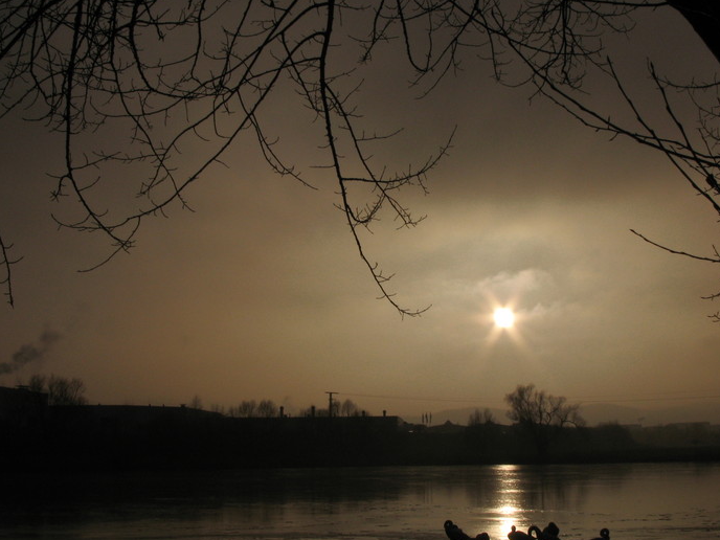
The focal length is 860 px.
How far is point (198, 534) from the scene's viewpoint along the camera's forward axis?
15188mm

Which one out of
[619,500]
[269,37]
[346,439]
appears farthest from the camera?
[346,439]

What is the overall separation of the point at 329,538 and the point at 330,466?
3830cm

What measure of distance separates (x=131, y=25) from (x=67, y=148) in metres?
0.50

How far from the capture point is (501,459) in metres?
63.5

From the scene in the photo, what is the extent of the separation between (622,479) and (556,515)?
16947 millimetres

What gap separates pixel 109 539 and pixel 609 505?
40.7 feet

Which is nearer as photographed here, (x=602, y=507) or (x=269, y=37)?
(x=269, y=37)

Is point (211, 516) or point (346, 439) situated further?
point (346, 439)

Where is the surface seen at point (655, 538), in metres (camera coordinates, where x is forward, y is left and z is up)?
(14.06, -4.87, -4.42)

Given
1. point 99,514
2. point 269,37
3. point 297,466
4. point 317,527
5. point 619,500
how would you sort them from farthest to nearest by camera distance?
point 297,466 > point 619,500 > point 99,514 > point 317,527 > point 269,37

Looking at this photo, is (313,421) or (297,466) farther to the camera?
(313,421)

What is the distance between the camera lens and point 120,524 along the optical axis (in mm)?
16848

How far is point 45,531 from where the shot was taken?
15772 mm

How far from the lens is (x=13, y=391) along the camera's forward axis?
2668 inches

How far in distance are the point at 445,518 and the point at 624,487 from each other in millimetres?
13119

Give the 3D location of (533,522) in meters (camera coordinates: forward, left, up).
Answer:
(17.14, -3.46, -5.05)

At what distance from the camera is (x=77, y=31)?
9.81ft

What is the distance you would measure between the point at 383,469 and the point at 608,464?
16.1m

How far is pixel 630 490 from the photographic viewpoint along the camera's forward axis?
2729 cm

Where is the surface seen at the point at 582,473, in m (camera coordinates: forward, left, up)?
(42.31, -11.00, -10.07)

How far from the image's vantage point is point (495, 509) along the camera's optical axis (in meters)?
20.8

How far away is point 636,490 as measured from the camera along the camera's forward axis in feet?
89.2
